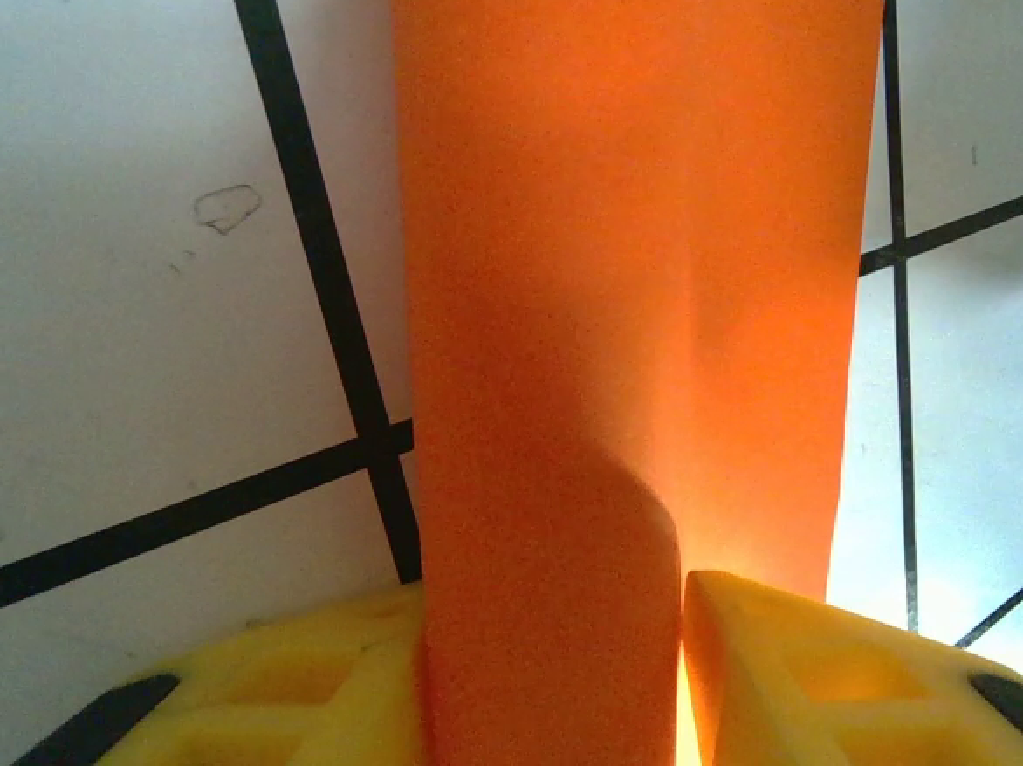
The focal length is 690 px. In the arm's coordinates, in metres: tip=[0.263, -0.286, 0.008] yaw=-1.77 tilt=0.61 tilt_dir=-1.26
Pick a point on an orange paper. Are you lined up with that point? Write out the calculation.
Orange paper: at (638, 103)
Where the gripper would land if lowered straight down: (565, 602)
Error right in the picture ≈ 0.001 m
Error up in the picture ≈ 0.064 m
Picture right, in the arm's axes = (cos(yaw), sin(yaw)) = (cos(-1.77), sin(-1.77)) = (-0.198, -0.980)
Picture up, in the arm's axes = (-sin(yaw), cos(yaw)) = (0.980, -0.198)
Move = error right * picture right + error up * picture up = 0.001 * (-0.198, -0.980) + 0.064 * (0.980, -0.198) = (0.063, -0.014) m
New position = tip + move = (0.263, -0.286) + (0.063, -0.014) = (0.326, -0.300) m
Distance to move = sqrt(0.063^2 + (-0.014)^2) = 0.065 m
Lined up (within 0.02 m)? 0.065 >= 0.02, so no
